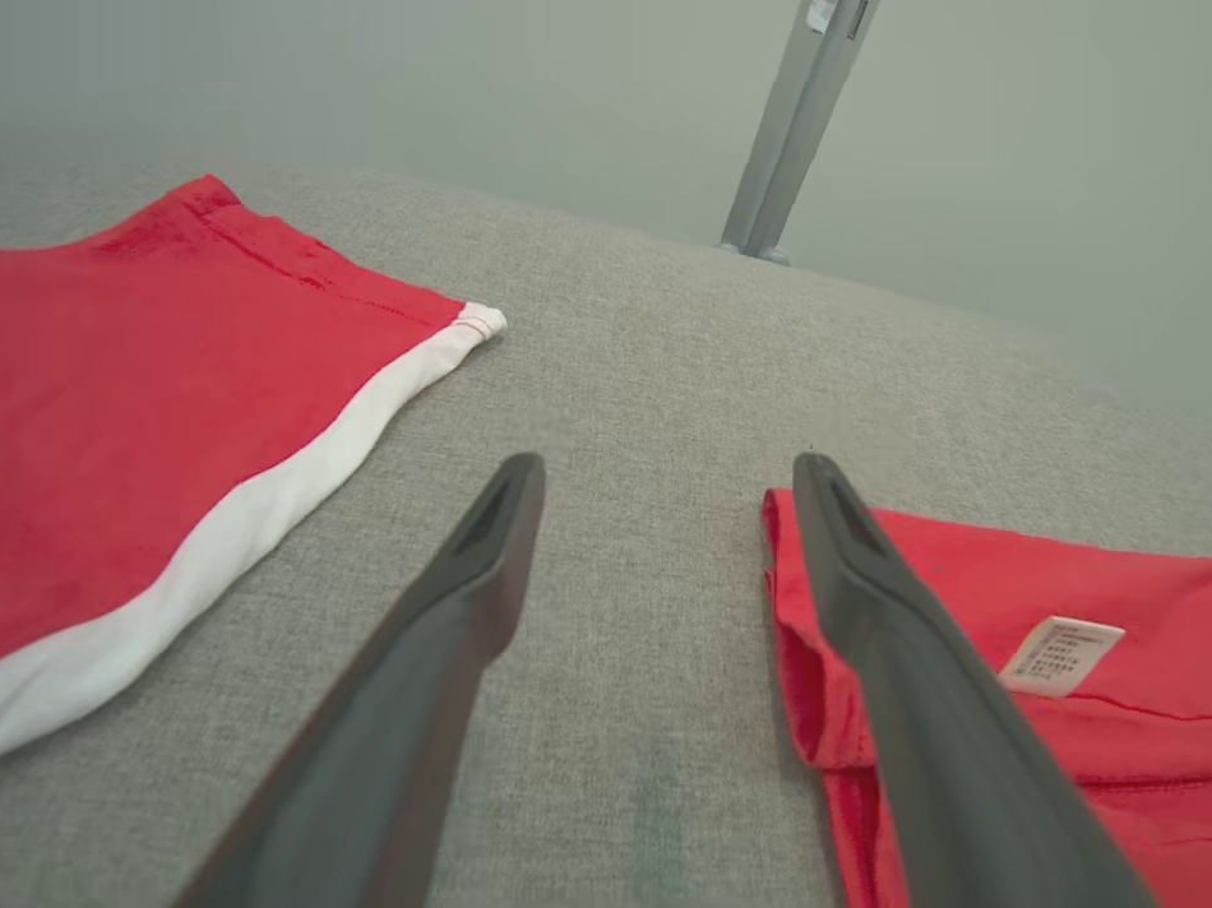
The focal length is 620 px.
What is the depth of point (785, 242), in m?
0.741
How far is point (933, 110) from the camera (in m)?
0.639
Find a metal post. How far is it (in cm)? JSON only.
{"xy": [795, 126], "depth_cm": 64.4}
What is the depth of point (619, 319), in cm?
29.4
